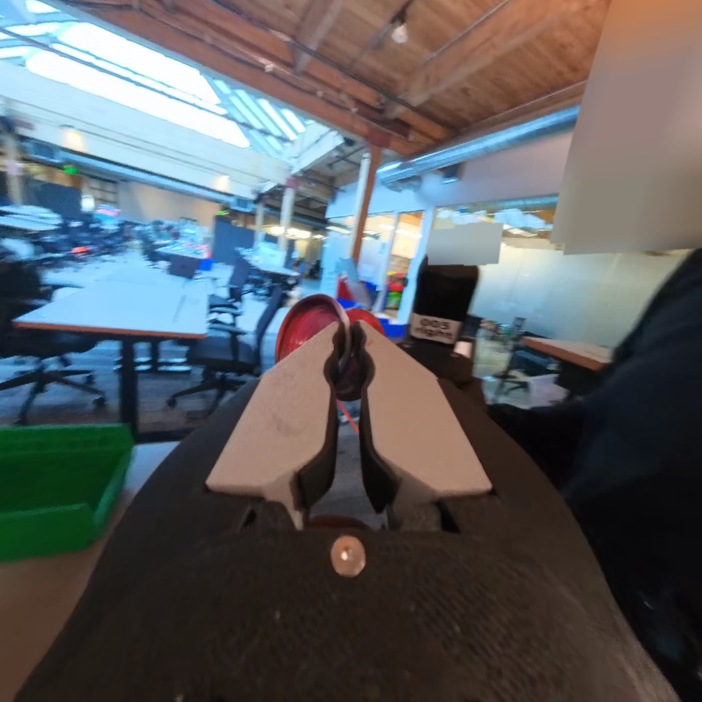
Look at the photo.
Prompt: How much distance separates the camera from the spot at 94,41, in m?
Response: 4.410 meters

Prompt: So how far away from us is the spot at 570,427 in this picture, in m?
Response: 0.340 meters

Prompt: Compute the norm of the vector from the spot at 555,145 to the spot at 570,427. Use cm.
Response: 417.6 centimeters

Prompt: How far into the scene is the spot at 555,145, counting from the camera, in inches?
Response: 126.0 inches

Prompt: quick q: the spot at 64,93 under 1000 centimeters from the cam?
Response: Yes

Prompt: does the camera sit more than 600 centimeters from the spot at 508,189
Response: No

